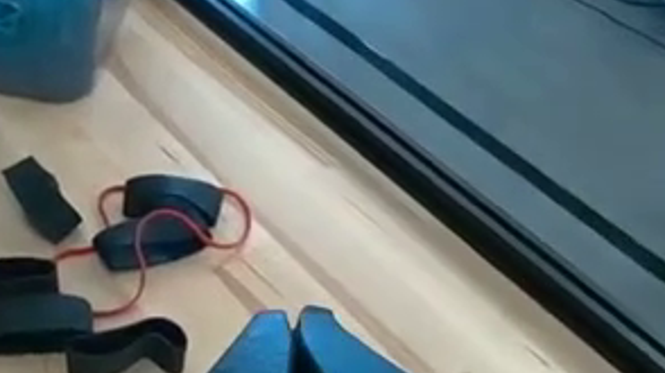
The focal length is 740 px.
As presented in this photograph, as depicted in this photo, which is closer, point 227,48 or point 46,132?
point 46,132

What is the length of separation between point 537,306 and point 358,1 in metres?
2.245

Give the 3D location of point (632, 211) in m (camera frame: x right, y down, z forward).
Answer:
(0.755, 0.066, 1.997)

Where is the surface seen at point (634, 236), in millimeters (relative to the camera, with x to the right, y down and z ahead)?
(731, 125, 1918)

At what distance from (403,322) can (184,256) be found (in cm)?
11.6

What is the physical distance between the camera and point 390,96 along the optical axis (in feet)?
7.027

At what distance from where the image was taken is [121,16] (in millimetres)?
505

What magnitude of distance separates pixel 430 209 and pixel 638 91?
88.68 inches

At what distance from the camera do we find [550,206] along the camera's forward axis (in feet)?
6.341

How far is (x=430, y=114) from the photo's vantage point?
6.961ft

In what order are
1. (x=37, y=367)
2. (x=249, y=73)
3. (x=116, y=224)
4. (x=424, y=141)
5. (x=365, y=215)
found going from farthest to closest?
(x=424, y=141) → (x=249, y=73) → (x=365, y=215) → (x=116, y=224) → (x=37, y=367)

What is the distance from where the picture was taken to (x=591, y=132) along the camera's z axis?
88.01 inches

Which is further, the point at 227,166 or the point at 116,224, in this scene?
the point at 227,166

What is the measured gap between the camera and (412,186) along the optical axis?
1.475 feet

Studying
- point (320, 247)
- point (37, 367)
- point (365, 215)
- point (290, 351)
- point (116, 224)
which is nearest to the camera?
point (290, 351)

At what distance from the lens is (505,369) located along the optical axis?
37.1 centimetres

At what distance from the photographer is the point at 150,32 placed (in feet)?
1.703

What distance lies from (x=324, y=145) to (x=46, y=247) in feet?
0.619

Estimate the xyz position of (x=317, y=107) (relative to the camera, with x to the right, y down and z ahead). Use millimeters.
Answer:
(-11, -51, 486)

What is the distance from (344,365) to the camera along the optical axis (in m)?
0.083

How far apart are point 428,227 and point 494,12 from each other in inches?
93.79

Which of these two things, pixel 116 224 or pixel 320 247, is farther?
pixel 320 247

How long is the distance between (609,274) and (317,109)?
4.846 feet
